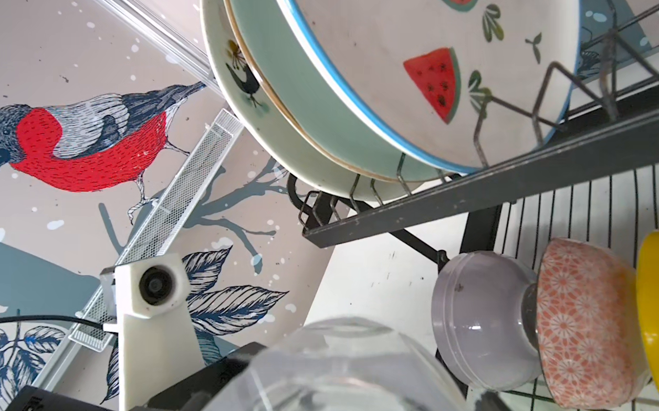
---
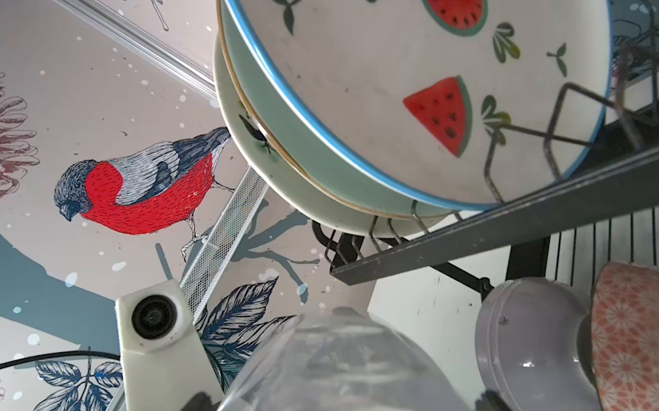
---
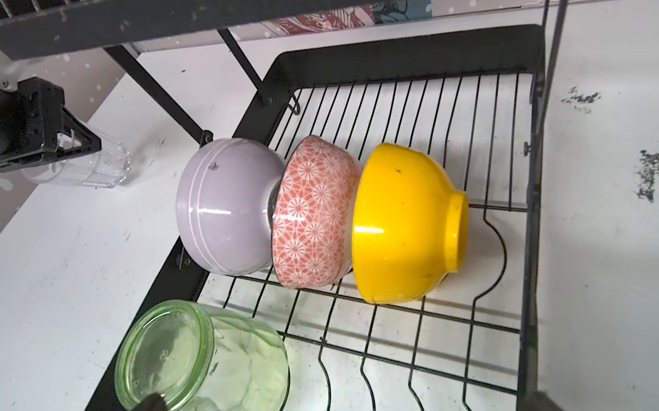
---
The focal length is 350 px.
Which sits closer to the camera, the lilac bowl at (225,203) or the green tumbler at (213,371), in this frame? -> The green tumbler is nearer the lens.
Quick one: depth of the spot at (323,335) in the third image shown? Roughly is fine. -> That's 0.29 m.
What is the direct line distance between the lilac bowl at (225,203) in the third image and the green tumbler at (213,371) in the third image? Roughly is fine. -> Looks like 0.11 m.
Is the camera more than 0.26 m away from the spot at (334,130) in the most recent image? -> yes
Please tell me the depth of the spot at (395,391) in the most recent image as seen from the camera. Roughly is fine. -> It's roughly 0.25 m from the lens.
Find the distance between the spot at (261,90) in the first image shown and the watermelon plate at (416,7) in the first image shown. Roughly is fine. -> That's roughly 0.09 m.
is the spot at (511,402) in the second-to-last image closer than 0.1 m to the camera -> no
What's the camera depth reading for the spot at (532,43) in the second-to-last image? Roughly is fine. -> It's about 0.17 m away.
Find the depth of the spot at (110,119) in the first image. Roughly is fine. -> Its depth is about 0.71 m.
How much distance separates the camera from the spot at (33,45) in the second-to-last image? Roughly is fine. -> I'd say 0.74 m.
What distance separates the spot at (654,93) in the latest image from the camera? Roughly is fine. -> I'd say 0.30 m.
